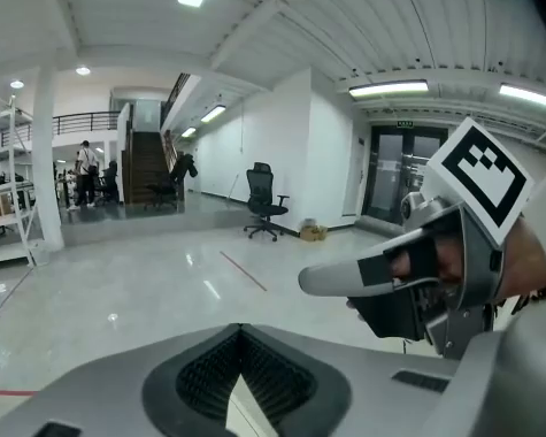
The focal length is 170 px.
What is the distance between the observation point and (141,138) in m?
5.175

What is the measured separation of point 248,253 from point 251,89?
11.055ft

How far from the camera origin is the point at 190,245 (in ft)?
6.658

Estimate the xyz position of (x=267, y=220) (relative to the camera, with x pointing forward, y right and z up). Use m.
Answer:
(2.790, -0.089, -0.025)

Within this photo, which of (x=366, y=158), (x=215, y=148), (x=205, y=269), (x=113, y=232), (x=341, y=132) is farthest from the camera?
(x=215, y=148)

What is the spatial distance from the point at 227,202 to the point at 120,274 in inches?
116.30

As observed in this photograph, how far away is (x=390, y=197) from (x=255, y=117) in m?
3.562

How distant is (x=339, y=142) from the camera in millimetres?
3160

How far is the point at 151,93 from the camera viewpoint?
5.325 meters

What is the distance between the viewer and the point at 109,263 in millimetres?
1262

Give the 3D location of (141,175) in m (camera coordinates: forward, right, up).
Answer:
(4.366, -3.936, 1.478)

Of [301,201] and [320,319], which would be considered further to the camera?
[301,201]

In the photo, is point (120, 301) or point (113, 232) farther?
point (113, 232)

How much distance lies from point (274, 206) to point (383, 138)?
3.553 m

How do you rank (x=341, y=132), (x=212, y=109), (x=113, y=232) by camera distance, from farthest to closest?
(x=212, y=109), (x=341, y=132), (x=113, y=232)

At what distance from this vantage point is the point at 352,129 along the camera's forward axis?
11.160 feet

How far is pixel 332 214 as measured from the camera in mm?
3475

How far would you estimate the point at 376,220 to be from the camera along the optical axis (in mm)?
4160

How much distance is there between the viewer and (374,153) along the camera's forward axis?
4196 mm

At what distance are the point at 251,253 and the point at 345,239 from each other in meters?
1.933

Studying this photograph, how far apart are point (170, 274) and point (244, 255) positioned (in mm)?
858

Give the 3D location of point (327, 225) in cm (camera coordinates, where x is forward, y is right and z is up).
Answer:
(342.0, 106.1, -13.3)

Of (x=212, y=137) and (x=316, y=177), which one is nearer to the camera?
(x=316, y=177)
